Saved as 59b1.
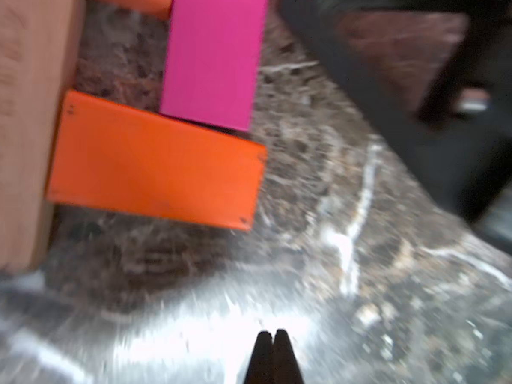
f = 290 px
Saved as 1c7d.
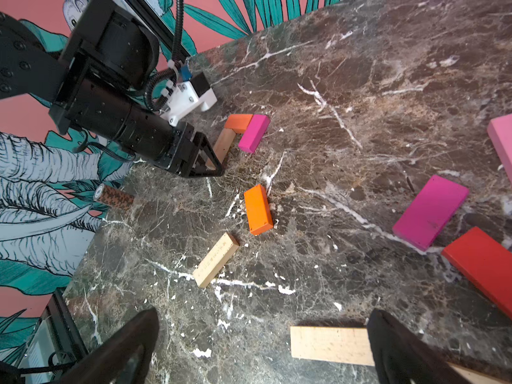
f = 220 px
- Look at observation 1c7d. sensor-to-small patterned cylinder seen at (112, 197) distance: 487 mm
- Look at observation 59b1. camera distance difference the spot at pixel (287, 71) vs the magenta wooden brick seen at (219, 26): 26 mm
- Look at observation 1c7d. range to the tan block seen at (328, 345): 187 mm
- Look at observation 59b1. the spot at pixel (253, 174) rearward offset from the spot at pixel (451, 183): 28 mm
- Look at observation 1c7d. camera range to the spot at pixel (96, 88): 241 mm
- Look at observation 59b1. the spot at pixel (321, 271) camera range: 135 mm
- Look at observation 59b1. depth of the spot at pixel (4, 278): 93 mm
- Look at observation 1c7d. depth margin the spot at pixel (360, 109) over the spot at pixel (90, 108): 42 mm
